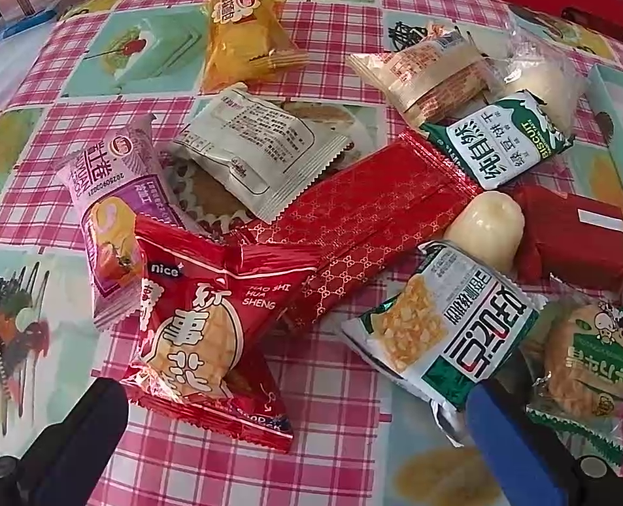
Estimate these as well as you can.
Query: From the camera's viewpoint, is the point at <312, 144> closer in than the point at <567, 407>? Answer yes or no.
Result: No
Query: From the camera's viewpoint, is the point at <571, 10> closer in than the point at <310, 304>? Answer yes or no.
Result: No
Query: From the camera's viewpoint, is the point at <169, 33> closer in than the point at <440, 445>? Answer yes or no.
Result: No
Query: I want to know how far the point at <127, 64> is from the camera. No need to be exact.
Result: Approximately 0.26 m
Query: Distance between the point at <127, 64> and the point at <312, 144> please
No need to be exact.
Result: Approximately 0.18 m
